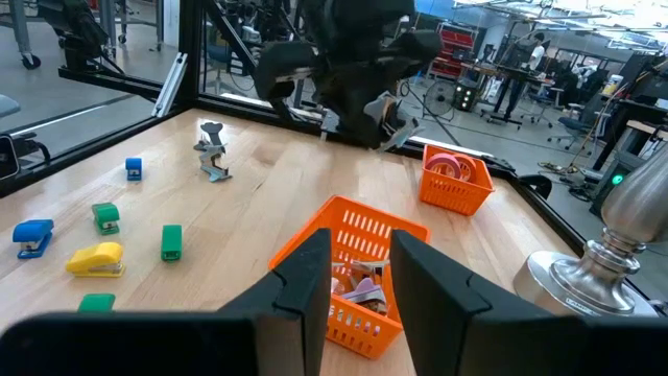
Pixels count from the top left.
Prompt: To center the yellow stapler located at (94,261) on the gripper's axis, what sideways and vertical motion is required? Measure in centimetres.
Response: 20.3 cm left and 9.5 cm down

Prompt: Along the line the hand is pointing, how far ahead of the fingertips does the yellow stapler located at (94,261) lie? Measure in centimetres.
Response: 13.6 cm

